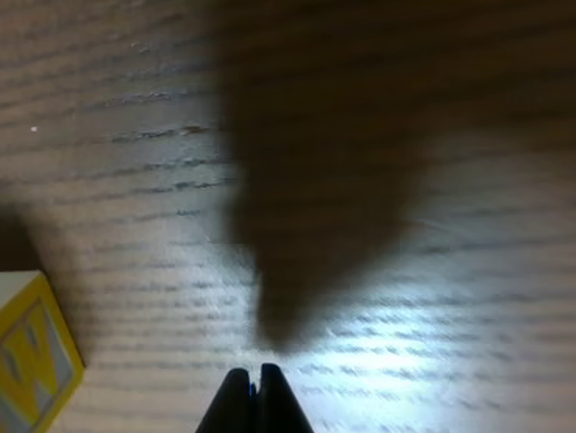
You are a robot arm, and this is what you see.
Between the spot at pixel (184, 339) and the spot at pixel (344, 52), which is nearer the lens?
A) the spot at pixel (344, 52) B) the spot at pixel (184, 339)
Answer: A
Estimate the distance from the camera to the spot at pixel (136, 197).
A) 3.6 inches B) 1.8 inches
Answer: A
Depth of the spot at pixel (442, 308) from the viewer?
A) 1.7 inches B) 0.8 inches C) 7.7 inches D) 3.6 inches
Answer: D
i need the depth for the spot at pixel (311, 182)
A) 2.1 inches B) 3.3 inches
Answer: B
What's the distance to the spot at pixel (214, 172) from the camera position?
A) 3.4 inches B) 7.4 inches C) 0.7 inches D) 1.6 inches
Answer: A
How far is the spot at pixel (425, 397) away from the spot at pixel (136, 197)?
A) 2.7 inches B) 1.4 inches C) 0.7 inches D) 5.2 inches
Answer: A
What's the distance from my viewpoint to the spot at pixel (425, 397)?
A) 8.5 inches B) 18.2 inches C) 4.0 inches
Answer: C
